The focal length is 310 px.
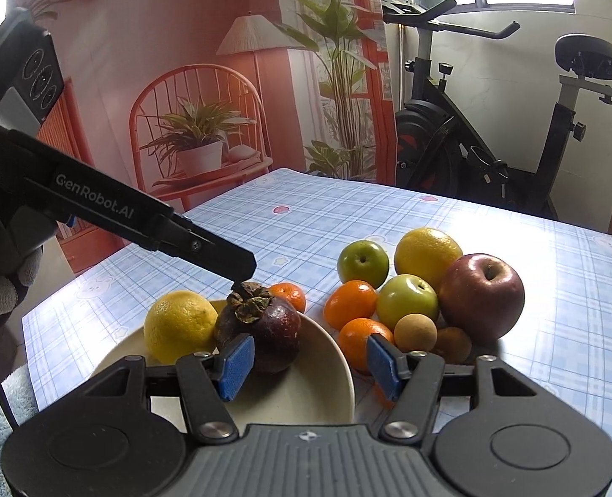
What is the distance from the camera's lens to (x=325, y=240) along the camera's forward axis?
14.64 inches

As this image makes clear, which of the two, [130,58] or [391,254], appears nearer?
[391,254]

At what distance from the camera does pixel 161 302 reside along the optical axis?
20.3 cm

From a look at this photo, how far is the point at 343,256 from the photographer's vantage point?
26.0 cm

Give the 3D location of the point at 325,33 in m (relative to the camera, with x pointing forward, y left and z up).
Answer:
(0.863, -0.063, 0.709)

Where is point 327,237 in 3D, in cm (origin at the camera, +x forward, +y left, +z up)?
(37.7, -2.5, 1.3)

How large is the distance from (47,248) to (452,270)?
1.061m

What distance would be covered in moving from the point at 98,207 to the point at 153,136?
2.732 ft

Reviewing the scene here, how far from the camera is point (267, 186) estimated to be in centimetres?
59.1

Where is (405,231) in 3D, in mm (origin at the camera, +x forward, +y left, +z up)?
(365, -119, 21)

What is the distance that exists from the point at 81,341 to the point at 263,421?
23.4cm

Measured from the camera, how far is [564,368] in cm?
15.6

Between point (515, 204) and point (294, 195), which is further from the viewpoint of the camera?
point (515, 204)

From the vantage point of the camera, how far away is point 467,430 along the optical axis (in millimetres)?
48

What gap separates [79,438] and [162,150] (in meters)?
0.914

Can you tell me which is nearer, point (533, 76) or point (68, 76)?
point (68, 76)

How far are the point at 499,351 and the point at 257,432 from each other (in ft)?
0.670

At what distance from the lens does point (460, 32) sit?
0.923 metres

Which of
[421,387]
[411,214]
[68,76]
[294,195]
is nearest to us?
[421,387]

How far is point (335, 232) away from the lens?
1.267ft

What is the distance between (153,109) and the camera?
753 millimetres

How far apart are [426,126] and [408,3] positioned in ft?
1.854

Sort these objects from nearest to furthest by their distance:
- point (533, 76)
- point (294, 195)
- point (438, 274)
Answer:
1. point (438, 274)
2. point (294, 195)
3. point (533, 76)
